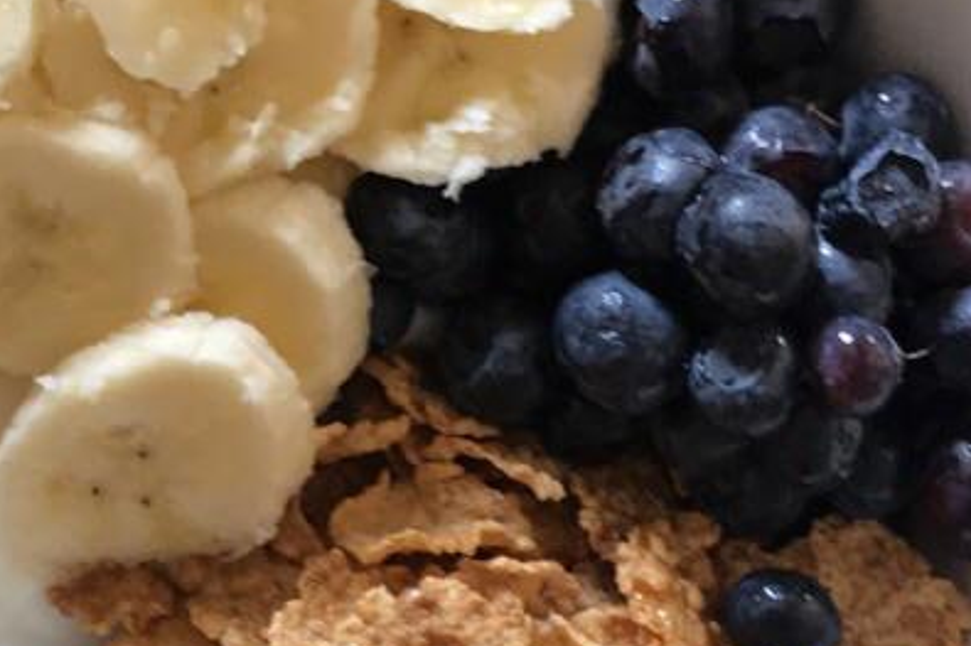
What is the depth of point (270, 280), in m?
0.293
